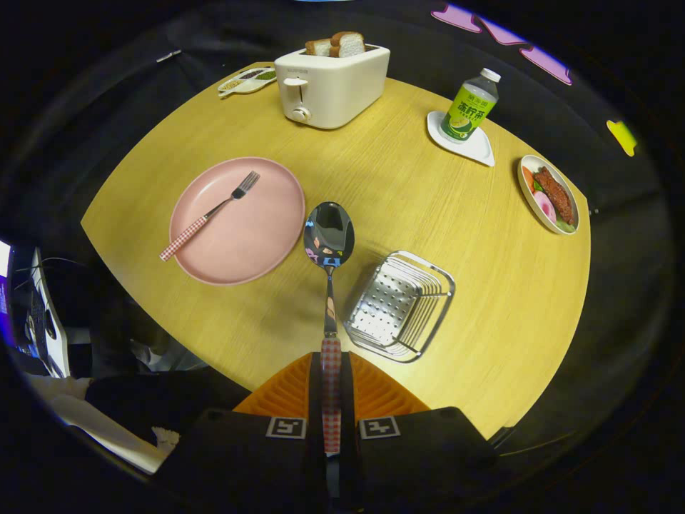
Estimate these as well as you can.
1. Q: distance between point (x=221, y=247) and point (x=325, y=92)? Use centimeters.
28.7 cm
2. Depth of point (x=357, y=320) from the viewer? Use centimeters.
26.6 cm
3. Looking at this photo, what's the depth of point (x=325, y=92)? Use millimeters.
246 mm
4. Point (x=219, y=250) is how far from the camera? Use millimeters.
283 mm
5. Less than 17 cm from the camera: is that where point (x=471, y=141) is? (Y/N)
N
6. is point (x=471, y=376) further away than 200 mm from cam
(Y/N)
Y
